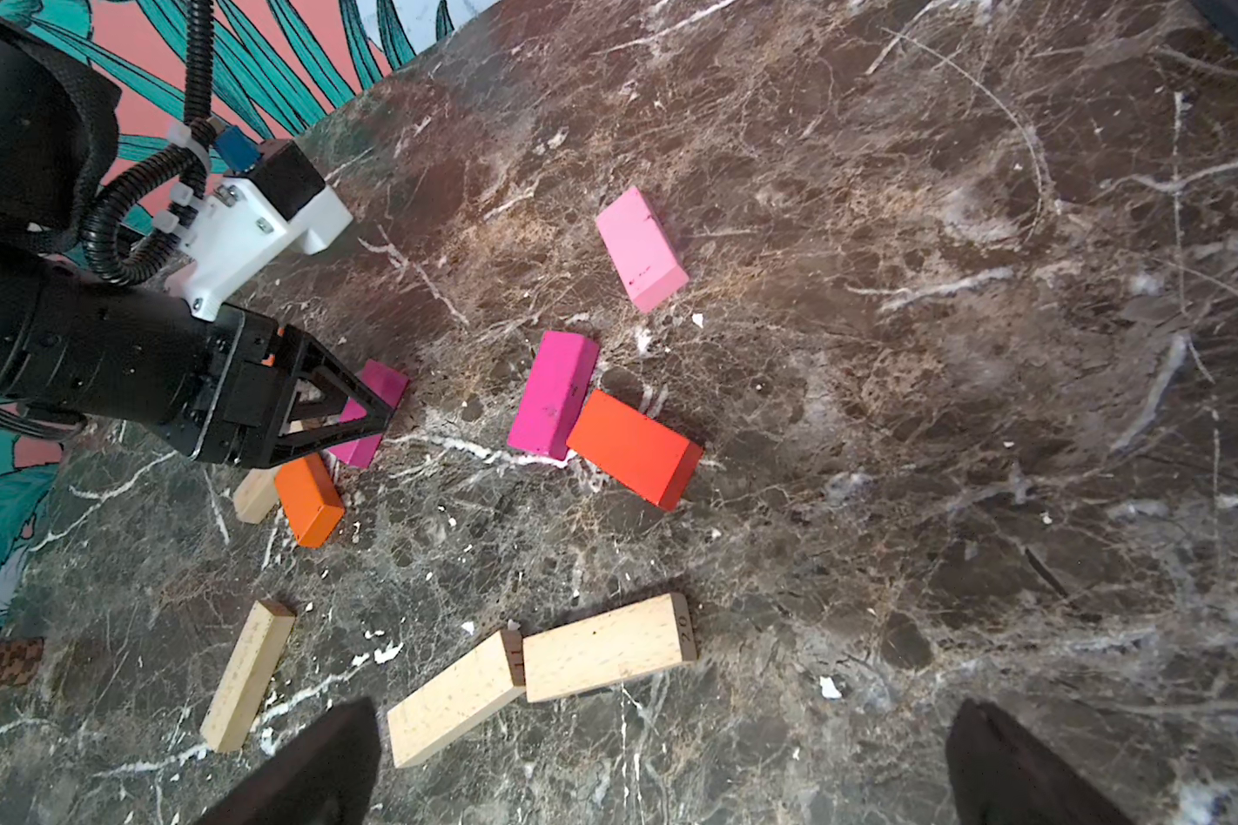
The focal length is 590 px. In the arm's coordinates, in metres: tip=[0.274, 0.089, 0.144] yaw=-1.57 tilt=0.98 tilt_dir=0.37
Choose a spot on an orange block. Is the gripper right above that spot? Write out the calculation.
Orange block: pixel (639, 450)
Where the gripper would land: (846, 706)
Error right in the picture: about -0.075 m
Error up in the picture: about 0.094 m
Picture right, in the arm's axes = (cos(yaw), sin(yaw)) = (cos(-1.57), sin(-1.57)) = (0.001, -1.000)
Picture up, in the arm's axes = (-sin(yaw), cos(yaw)) = (1.000, 0.001)
Move = error right * picture right + error up * picture up = -0.075 * (0.001, -1.000) + 0.094 * (1.000, 0.001) = (0.094, 0.075) m
Target = tip + move = (0.274, 0.089) + (0.094, 0.075) = (0.368, 0.164) m
Length of the move = sqrt(0.094^2 + 0.075^2) = 0.120 m
Lined up (within 0.02 m)? 0.120 >= 0.02, so no
